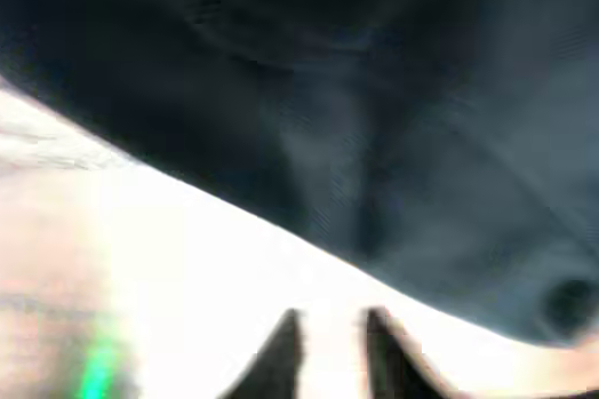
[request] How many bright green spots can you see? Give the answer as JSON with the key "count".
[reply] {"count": 1}
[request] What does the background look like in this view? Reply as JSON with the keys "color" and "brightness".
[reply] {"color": "white with pinkish areas", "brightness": "very bright, overexposed"}
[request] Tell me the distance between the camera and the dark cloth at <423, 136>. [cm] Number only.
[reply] 9.4
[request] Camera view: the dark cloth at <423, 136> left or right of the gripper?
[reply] right
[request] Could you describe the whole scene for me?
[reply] A large, dark, blue-grey piece of what looks like fabric fills the upper part of the view, its edge sloping down to the right. Behind it is a very bright, washed-out background with a green glow at the lower left. Two blurry dark tips, probably the gripper's fingers, poke up from the bottom edge.
